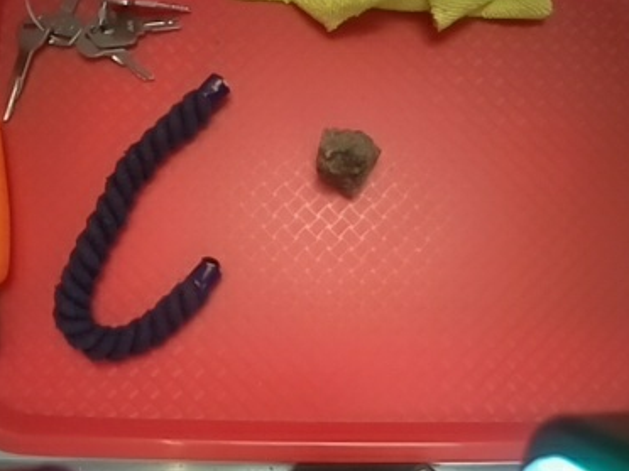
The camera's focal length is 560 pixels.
Input: The silver keys located at (87, 29) — depth?
Output: ~314 mm
Input: What's the distance from my viewpoint to the spot at (352, 282)?
Output: ~290 mm
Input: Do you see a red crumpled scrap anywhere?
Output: Nope
